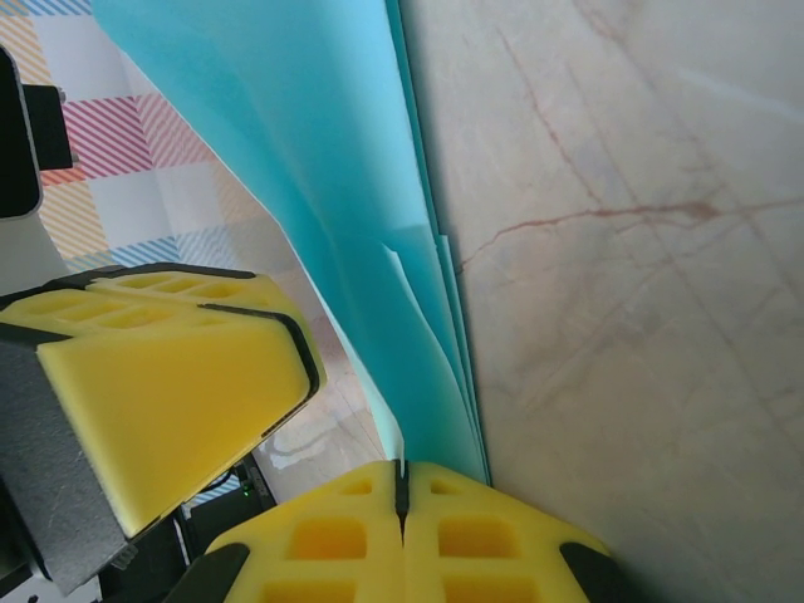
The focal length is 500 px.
* **Euclidean distance to the paper at (x=289, y=87) from fingertips:** 7.5 cm
